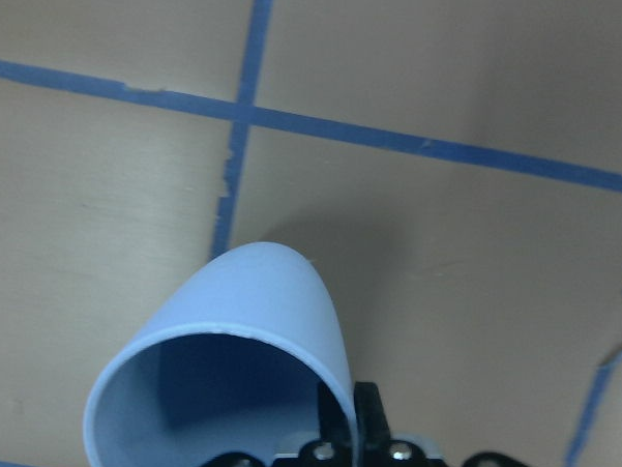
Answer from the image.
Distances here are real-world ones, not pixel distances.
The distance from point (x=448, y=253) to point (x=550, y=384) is 104 mm.
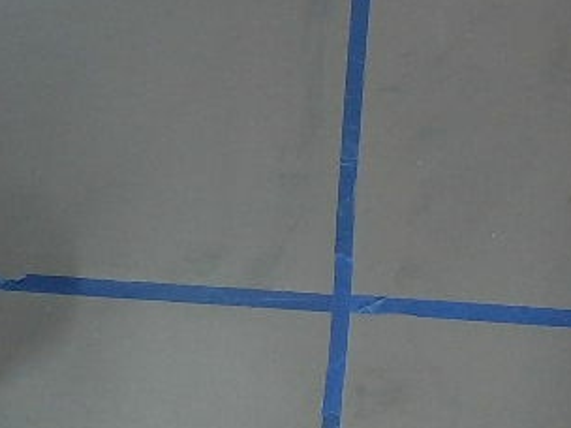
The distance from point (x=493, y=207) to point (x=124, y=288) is 206 mm.
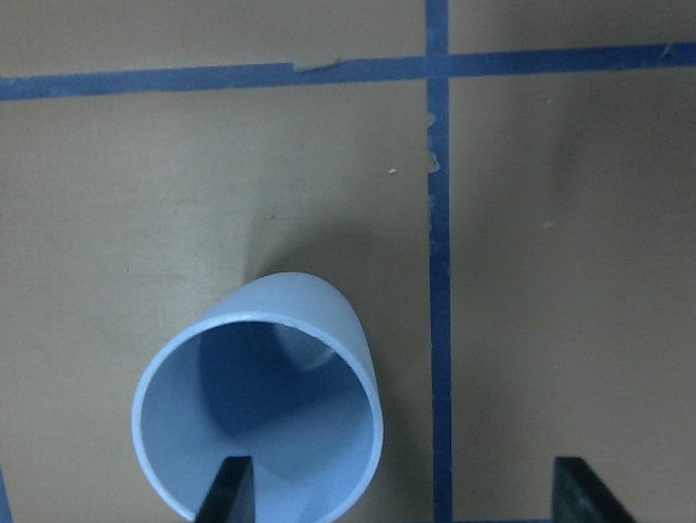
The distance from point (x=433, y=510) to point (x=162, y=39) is 268 mm.
